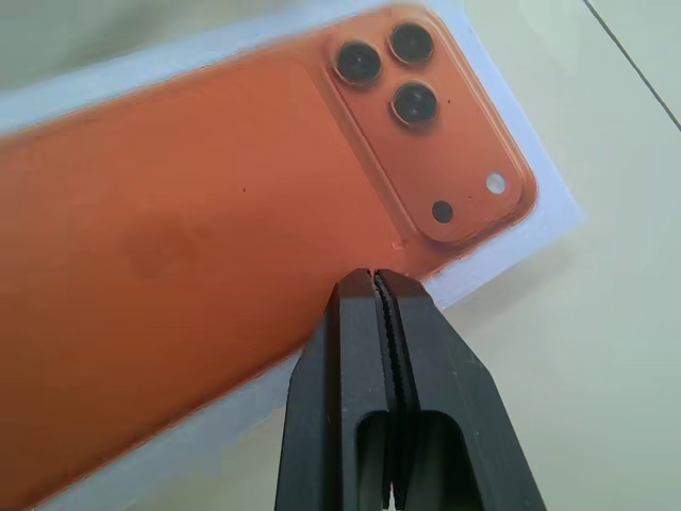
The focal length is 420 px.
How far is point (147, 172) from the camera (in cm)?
9.5
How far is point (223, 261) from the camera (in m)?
0.09
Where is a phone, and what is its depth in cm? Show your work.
Position in the image: (185, 217)
Edges: (125, 96), (278, 360)
Span in the image = √((278 − 125)² + (360 − 96)²) = 305 px
Physical span ≈ 7.2 cm
Distance = focal length × physical span ÷ span in the image = 420 × 7.2 ÷ 305 = 9.9 cm
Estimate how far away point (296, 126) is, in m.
0.11
